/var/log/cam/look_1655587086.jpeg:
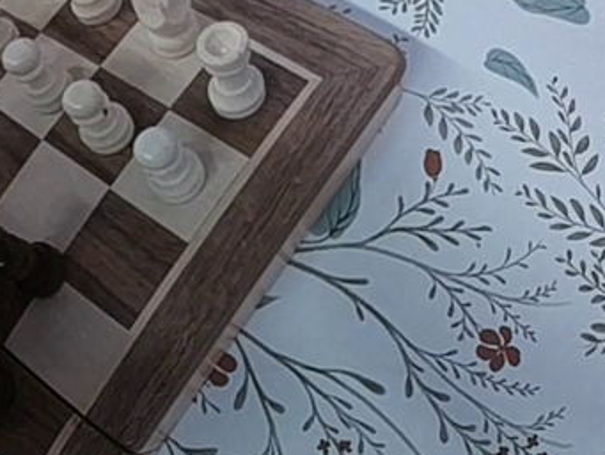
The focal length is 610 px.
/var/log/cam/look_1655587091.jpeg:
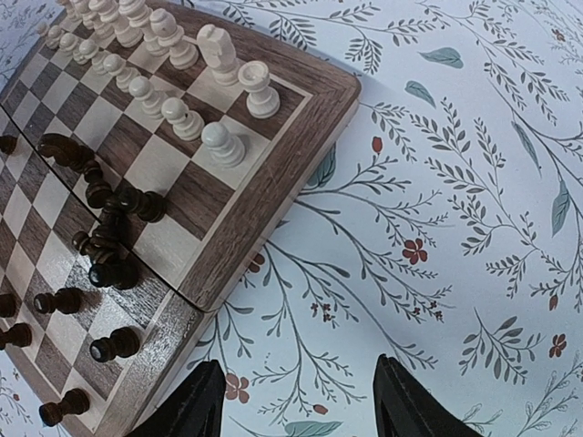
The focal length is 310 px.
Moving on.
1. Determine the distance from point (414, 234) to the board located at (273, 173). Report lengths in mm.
82 mm
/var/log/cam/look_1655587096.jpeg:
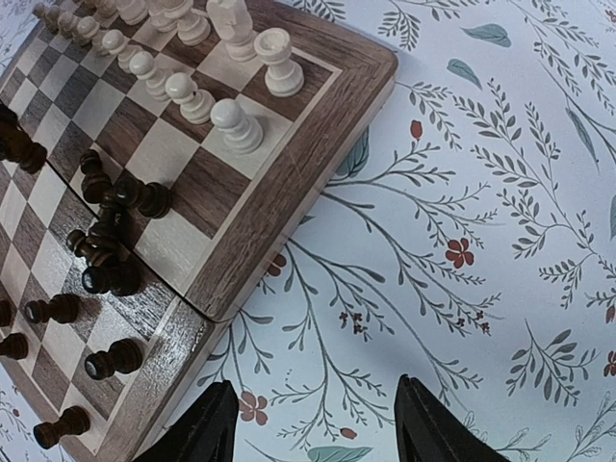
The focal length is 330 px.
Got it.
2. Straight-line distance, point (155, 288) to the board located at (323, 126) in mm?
100 mm
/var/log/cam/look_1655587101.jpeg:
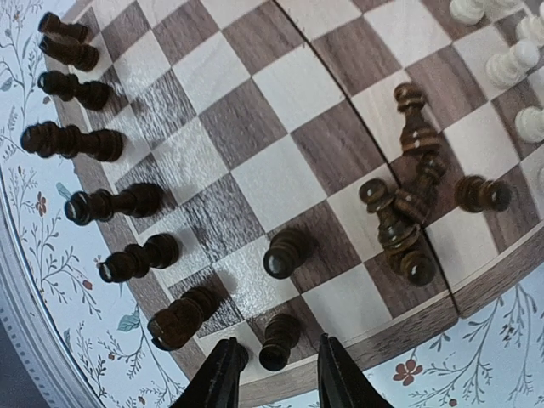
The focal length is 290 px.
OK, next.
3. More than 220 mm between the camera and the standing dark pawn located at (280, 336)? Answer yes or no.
No
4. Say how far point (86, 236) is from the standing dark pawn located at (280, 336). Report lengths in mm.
153 mm
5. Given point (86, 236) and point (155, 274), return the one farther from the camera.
Point (86, 236)
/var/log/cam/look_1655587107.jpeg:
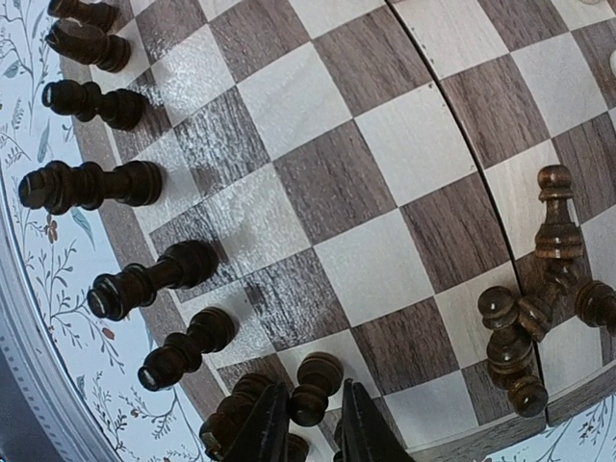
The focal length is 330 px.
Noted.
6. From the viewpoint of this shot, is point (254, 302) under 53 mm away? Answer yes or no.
No
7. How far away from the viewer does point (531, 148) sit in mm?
85 mm
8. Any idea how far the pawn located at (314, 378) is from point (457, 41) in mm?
118 mm
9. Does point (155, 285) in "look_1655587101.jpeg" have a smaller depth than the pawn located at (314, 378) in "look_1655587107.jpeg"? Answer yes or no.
No
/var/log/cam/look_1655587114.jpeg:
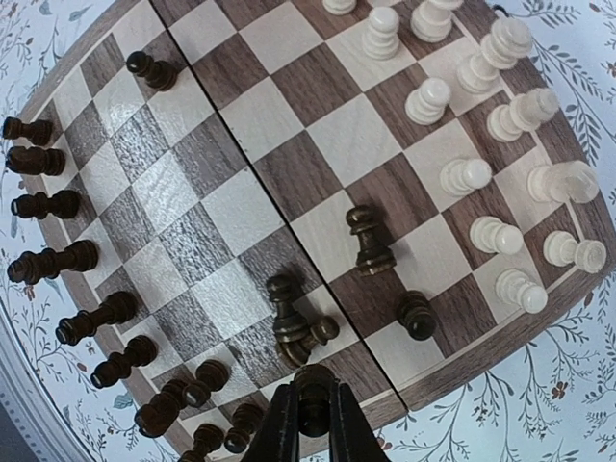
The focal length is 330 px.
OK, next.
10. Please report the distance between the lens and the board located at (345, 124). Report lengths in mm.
134 mm
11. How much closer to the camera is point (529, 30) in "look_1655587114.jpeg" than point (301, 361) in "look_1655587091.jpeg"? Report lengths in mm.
79 mm
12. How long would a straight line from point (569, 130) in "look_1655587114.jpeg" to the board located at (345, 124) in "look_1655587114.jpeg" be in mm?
112 mm
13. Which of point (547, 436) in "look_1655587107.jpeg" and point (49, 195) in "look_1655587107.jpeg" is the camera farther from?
Point (547, 436) in "look_1655587107.jpeg"
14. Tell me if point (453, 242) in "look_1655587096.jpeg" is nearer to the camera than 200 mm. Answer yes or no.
Yes
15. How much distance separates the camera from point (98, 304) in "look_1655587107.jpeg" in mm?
71 mm
